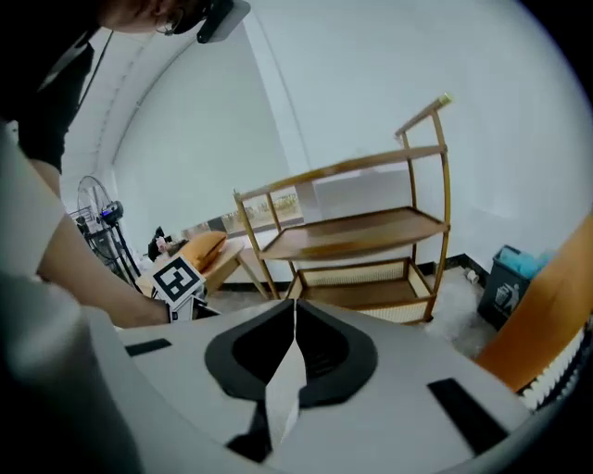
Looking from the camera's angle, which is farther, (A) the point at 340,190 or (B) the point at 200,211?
(B) the point at 200,211

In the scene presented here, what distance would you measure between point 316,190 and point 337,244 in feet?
1.08

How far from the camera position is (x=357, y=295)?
62.4 cm

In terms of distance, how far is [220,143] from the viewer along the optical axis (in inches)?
32.34

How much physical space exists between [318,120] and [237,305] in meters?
1.19

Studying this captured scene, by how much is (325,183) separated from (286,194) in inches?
8.02

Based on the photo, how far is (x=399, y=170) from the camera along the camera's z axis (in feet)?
1.60

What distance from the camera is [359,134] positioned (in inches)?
20.85

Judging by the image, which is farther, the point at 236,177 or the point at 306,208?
the point at 236,177

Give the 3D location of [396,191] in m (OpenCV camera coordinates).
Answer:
(0.437, -0.179, 0.522)

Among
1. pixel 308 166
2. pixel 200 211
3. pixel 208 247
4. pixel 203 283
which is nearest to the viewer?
pixel 203 283

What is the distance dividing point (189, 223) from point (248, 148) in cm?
93.4

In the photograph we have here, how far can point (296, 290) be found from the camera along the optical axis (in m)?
0.68

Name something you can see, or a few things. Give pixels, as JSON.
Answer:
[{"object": "wooden shelf rack", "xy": [371, 230]}, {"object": "blue bin", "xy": [505, 278]}]

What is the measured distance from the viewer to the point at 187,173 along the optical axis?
0.97 meters

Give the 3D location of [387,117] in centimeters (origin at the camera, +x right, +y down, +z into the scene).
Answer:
(41.9, -52.5, 45.9)

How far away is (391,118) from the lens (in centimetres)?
45.7

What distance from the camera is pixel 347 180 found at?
563 millimetres
